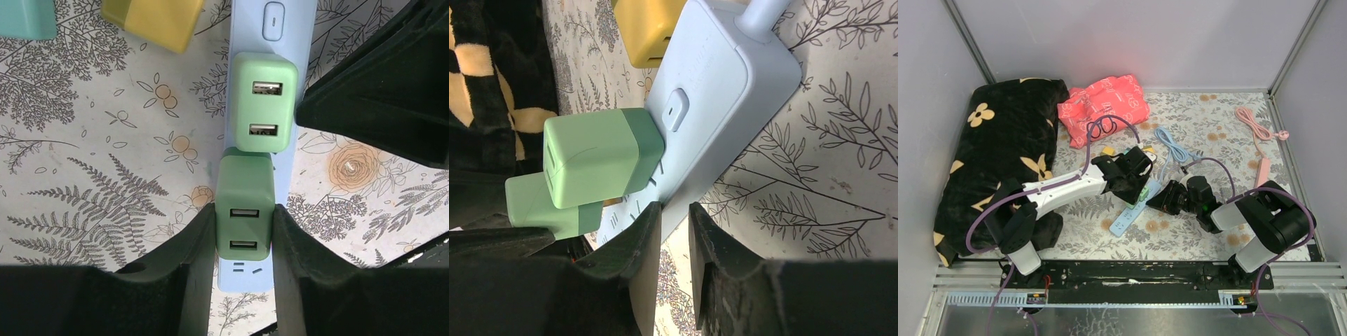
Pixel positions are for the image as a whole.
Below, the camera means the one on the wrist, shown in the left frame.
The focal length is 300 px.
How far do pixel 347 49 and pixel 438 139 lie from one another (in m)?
0.086

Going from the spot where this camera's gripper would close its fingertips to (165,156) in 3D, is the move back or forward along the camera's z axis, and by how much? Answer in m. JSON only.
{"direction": "forward", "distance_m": 0.068}

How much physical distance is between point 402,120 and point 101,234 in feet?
0.731

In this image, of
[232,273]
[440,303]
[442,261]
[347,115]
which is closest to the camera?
[440,303]

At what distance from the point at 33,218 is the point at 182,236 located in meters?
0.188

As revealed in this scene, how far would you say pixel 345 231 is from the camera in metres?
0.245

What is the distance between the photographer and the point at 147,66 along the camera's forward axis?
0.627ft

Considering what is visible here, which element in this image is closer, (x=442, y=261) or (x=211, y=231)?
(x=211, y=231)

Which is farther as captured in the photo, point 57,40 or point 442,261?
point 442,261

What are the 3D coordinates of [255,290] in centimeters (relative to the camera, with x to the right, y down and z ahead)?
(2.4, 9.6, 23.4)

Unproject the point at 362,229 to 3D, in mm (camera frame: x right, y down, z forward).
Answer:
(117, 52, 245)

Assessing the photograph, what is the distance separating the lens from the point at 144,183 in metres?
0.225

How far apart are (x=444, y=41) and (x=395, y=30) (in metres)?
0.031

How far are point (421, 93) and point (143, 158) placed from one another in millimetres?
172

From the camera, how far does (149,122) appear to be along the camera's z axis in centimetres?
20.6

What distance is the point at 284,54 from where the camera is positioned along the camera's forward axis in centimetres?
16.1

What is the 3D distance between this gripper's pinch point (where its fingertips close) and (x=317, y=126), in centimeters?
6.1

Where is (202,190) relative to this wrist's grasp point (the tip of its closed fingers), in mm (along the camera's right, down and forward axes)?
(-27, -3, 79)

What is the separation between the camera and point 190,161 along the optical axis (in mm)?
218

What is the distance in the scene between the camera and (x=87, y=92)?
0.649 feet

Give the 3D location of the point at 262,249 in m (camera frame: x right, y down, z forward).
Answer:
(0.018, 0.037, 0.136)

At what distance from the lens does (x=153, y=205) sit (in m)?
0.233

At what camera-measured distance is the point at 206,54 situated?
0.617 ft

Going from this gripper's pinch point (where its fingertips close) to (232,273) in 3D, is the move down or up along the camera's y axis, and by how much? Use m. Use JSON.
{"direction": "down", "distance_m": 0.059}

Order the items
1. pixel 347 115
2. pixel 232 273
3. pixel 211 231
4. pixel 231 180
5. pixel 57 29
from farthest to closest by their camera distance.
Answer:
pixel 232 273 → pixel 57 29 → pixel 347 115 → pixel 231 180 → pixel 211 231

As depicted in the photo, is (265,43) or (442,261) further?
(442,261)

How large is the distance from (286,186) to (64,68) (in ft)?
0.512
